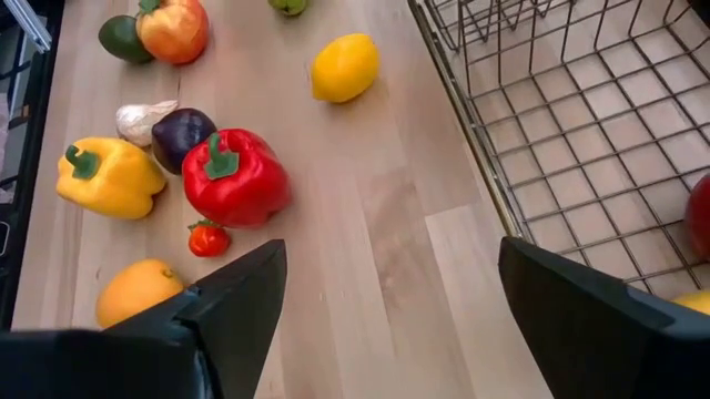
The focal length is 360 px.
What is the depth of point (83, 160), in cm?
32.8
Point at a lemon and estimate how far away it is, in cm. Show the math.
Pixel: (346, 64)
Edges: (312, 68), (377, 68)
Size in pixels = 377 − 312 = 65 px
Physical size ≈ 5.9 cm
Distance from the camera = focal length × physical size ÷ size in pixels = 360 × 5.9 ÷ 65 = 32.7 cm
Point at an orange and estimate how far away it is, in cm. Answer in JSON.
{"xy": [146, 283], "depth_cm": 30.2}
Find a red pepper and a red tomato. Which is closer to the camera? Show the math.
Red pepper: pixel (235, 177), depth ≈ 27.4 cm
Red tomato: pixel (211, 239), depth ≈ 32.1 cm
Compare the depths: 27.4 < 32.1
Closer to the camera: red pepper
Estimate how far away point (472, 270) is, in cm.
27.0
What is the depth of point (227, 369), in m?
0.072
